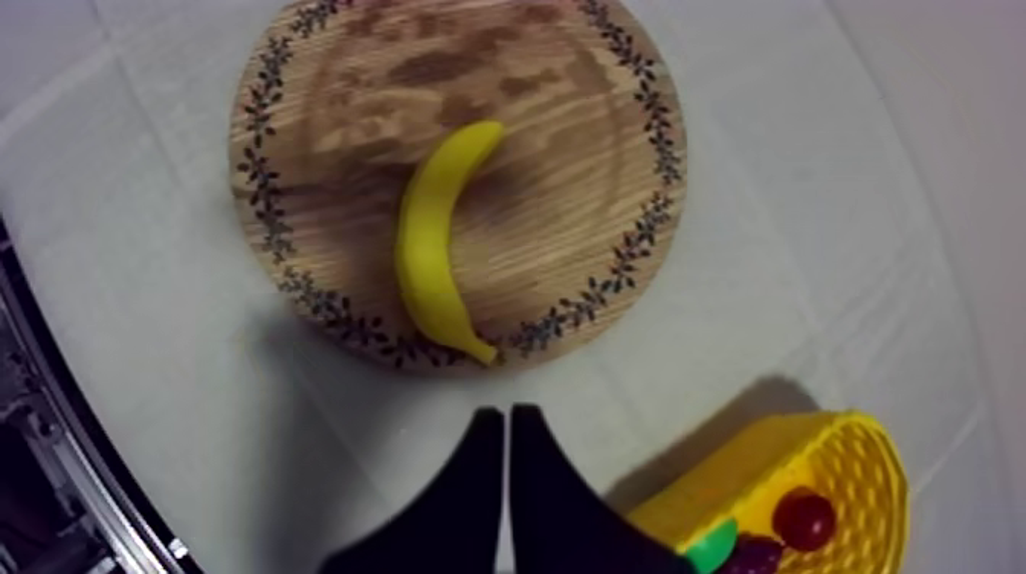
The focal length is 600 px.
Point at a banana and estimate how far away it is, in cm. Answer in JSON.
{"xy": [432, 251], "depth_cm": 33.0}
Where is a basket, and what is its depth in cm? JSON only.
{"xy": [855, 460], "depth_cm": 38.0}
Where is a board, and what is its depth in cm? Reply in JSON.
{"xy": [565, 139], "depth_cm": 38.5}
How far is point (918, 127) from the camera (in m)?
0.472
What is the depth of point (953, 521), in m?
0.489
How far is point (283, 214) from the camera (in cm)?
33.7
